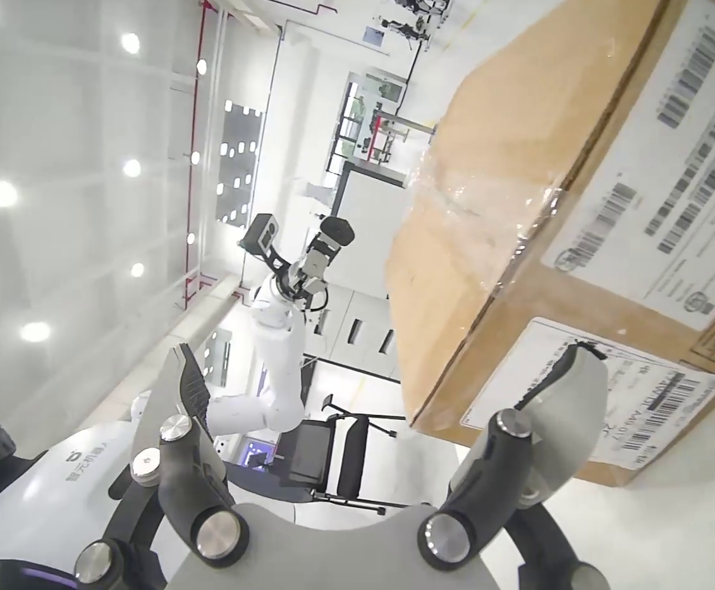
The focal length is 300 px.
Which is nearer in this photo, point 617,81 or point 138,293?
point 617,81

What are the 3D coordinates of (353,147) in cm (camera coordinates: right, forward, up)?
(-6.5, 477.2, 216.7)

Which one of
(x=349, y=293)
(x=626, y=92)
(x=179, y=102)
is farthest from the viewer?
(x=179, y=102)

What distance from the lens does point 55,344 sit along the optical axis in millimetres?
3475

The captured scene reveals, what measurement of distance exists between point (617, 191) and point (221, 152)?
19.245 ft

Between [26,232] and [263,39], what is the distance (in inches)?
156.37

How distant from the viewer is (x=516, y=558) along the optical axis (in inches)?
10.21

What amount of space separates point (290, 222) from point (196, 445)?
538.7 cm

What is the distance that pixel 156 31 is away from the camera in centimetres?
353.0

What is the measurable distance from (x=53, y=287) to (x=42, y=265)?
312 mm

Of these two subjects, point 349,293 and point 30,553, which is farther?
point 349,293

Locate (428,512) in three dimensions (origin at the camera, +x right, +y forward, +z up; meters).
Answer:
(0.015, 0.061, -0.045)

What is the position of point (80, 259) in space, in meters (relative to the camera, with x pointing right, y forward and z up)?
(-3.404, 3.530, 0.418)

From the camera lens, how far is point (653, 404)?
0.165 m

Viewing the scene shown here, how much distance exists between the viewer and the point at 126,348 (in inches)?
176.99

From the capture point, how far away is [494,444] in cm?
7.0

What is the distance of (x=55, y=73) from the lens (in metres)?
2.674

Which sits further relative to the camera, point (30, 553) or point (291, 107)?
point (291, 107)

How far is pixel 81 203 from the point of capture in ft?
11.023

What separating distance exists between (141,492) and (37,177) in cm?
437.1

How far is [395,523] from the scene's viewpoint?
0.059 meters

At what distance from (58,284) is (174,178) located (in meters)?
2.189

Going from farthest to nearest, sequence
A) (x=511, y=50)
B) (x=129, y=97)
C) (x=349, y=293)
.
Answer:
(x=129, y=97) → (x=349, y=293) → (x=511, y=50)
